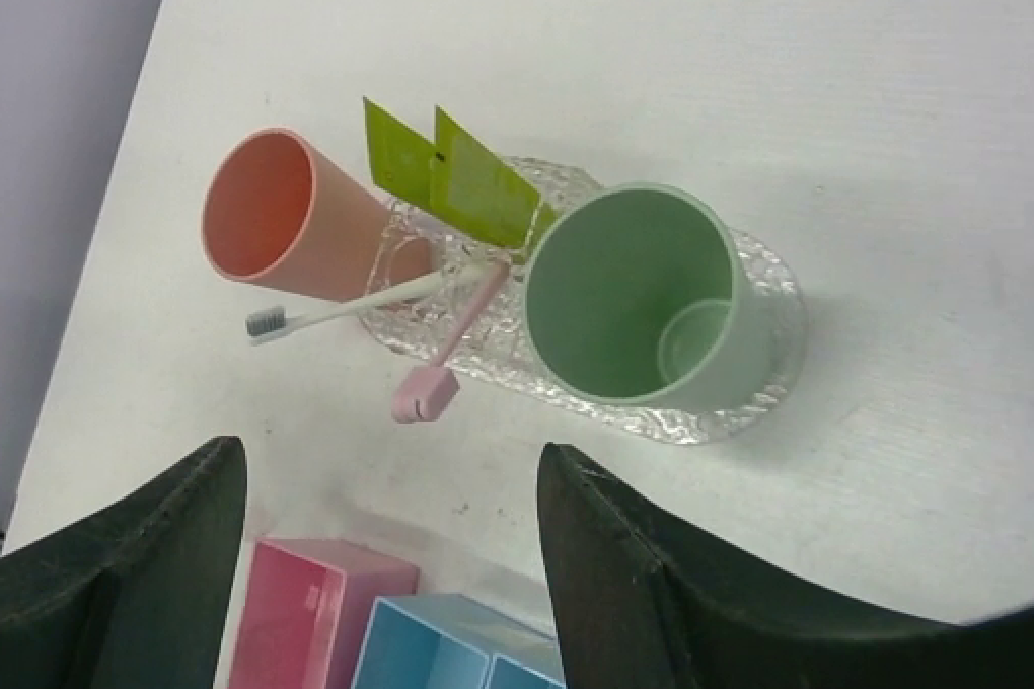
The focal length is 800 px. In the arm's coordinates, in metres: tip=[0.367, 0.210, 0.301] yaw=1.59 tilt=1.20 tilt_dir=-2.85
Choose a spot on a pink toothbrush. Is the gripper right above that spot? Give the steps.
Pink toothbrush: pixel (428, 392)
Spot straight below the gripper: (750, 522)
Gap right in the image ≈ -0.099 m
Gap up in the image ≈ 0.054 m
Image right, in the arm's axes = (cos(yaw), sin(yaw)) = (cos(1.59), sin(1.59)) = (-0.019, 1.000)
Image up, in the arm's axes = (-sin(yaw), cos(yaw)) = (-1.000, -0.019)
Move = gap right × image right + gap up × image up = -0.099 × (-0.019, 1.000) + 0.054 × (-1.000, -0.019) = (-0.052, -0.100) m
Goal = tip + move = (0.367, 0.210) + (-0.052, -0.100) = (0.315, 0.110) m
Distance to move = √((-0.052)² + (-0.100)²) = 0.113 m
Lined up (within 0.02 m)? 0.113 ≥ 0.02, so no
